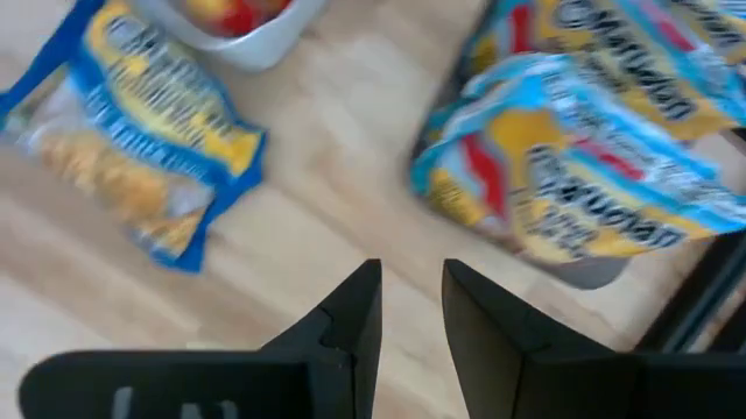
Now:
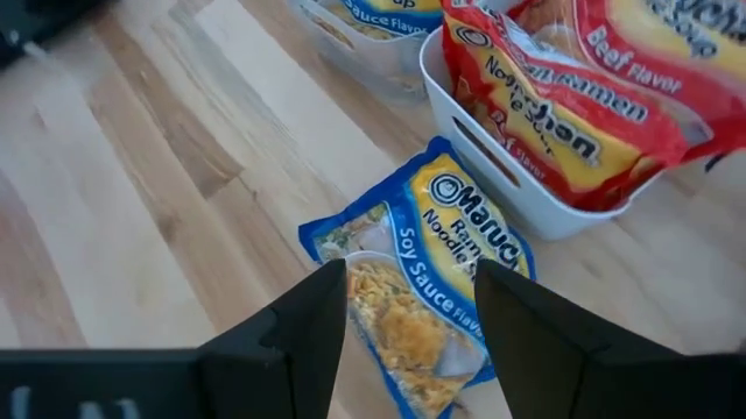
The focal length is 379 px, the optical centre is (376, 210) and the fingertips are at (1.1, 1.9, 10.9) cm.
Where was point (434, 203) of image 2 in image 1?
[117, 53]
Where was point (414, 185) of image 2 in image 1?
[91, 38]
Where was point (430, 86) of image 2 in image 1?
out of view
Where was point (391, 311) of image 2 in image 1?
[106, 174]
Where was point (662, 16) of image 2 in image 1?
out of view
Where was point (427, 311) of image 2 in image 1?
[140, 165]
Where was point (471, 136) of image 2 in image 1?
out of view
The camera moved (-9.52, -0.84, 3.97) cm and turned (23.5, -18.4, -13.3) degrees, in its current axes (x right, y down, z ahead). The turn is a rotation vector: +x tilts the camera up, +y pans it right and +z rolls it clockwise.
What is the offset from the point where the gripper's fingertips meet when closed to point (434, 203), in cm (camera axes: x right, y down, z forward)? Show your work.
Match in image 1: (117, 53)
Lens distortion: small
With the camera's turn undone = (117, 53) rotated by (-23.5, 18.4, 13.3) degrees = (299, 194)
Disparity in x = 299 - 434 = -135 px
Pixels from centre = 299 - 376 = -77 px
Depth = (focal length * move right - pixels from centre * move ahead) / disparity = (379 * (-9.52) - (-77) * 3.97) / (-135) = (-3608.08 - (-305.69)) / (-135) = -3302.39 / (-135) = 24.5 cm
Right of the camera = (x - centre x) * depth / focal length = (434 - 376) * 24.5 / 379 = 3.7 cm
Down from the camera = (y - centre y) * depth / focal length = (203 - 210) * 24.5 / 379 = -0.5 cm
Offset = (right, down, depth) - fingertips = (3.7, -0.5, 24.5) - (1.1, 1.9, 10.9) = (2.6, -2.4, 13.6) cm
Would the fingertips close on that exact spot? no
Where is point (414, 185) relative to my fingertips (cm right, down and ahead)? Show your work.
Match in image 1: (91, 38)
Lens distortion: small
With the camera's turn undone = (91, 38) rotated by (-23.5, 18.4, 13.3) degrees = (286, 181)
Disparity in x = 286 - 414 = -128 px
Pixels from centre = 286 - 376 = -90 px
Depth = (focal length * move right - pixels from centre * move ahead) / disparity = (379 * (-9.52) - (-90) * 3.97) / (-128) = (-3608.08 - (-357.3)) / (-128) = -3250.78 / (-128) = 25.4 cm
Right of the camera = (x - centre x) * depth / focal length = (414 - 376) * 25.4 / 379 = 2.5 cm
Down from the camera = (y - centre y) * depth / focal length = (185 - 210) * 25.4 / 379 = -1.7 cm
Offset = (right, down, depth) - fingertips = (2.5, -1.7, 25.4) - (1.1, 1.9, 10.9) = (1.4, -3.6, 14.5) cm
Would the fingertips close on that exact spot? no
